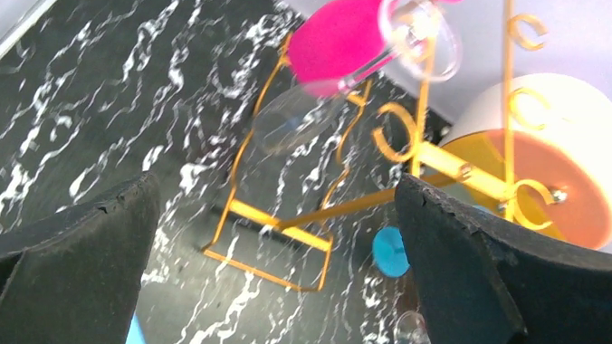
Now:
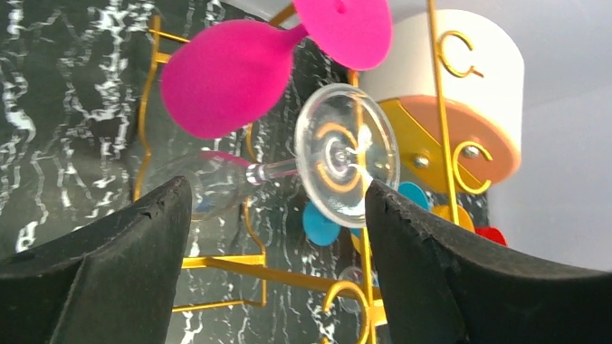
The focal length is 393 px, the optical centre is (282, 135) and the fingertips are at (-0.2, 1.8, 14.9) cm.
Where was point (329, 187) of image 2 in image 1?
[404, 47]
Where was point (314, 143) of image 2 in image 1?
[394, 23]
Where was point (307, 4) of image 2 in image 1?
out of view
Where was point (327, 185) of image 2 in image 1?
[400, 45]
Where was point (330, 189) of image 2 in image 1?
[405, 48]
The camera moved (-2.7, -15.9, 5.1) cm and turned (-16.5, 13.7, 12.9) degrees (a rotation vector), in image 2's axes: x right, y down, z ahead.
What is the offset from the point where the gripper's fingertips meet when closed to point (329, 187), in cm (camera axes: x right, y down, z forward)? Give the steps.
Same point in image 1: (404, 47)
Lens distortion: small
Corrected for the turn = (404, 47) rotated by (16.5, -13.7, -12.9) degrees = (277, -94)
Shift in y = -94 − 187 = -281 px
Pixels from centre = -94 − 135 = -229 px
Depth = (focal length × move down − pixels from centre × move ahead) / shift = (393 × (-15.9) − (-229) × 5.1) / (-281) = (-6248.7 − (-1167.9)) / (-281) = -5080.8 / (-281) = 18.1 cm
Right of the camera = (x − centre x) × depth / focal length = (329 − 282) × 18.1 / 393 = 2.2 cm
Down from the camera = (y − centre y) × depth / focal length = (187 − 135) × 18.1 / 393 = 2.4 cm
From the fingertips = (right, down, depth) − fingertips = (2.2, 2.4, 18.1) − (-0.2, 1.8, 14.9) = (2.4, 0.6, 3.2) cm
If I closed now, would that point be between the fingertips? no
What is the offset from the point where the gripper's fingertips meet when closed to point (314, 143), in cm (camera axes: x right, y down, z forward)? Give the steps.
Same point in image 1: (394, 23)
Lens distortion: small
Corrected for the turn = (394, 23) rotated by (16.5, -13.7, -12.9) degrees = (262, -123)
Shift in y = -123 − 143 = -266 px
Pixels from centre = -123 − 135 = -258 px
Depth = (focal length × move down − pixels from centre × move ahead) / shift = (393 × (-15.9) − (-258) × 5.1) / (-266) = (-6248.7 − (-1315.8)) / (-266) = -4932.9 / (-266) = 18.5 cm
Right of the camera = (x − centre x) × depth / focal length = (314 − 282) × 18.5 / 393 = 1.5 cm
Down from the camera = (y − centre y) × depth / focal length = (143 − 135) × 18.5 / 393 = 0.4 cm
From the fingertips = (right, down, depth) − fingertips = (1.5, 0.4, 18.5) − (-0.2, 1.8, 14.9) = (1.7, -1.4, 3.6) cm
If I closed now, would that point be between the fingertips? no
